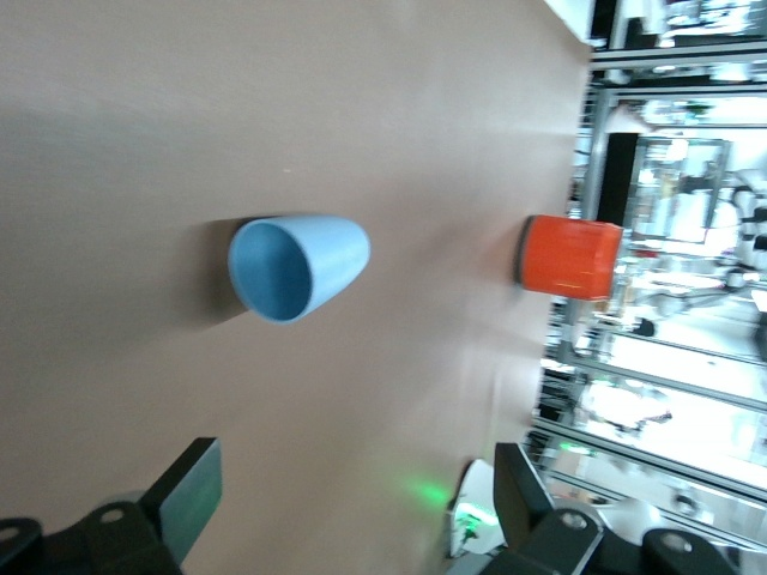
the orange can width, estimated - 200 mm
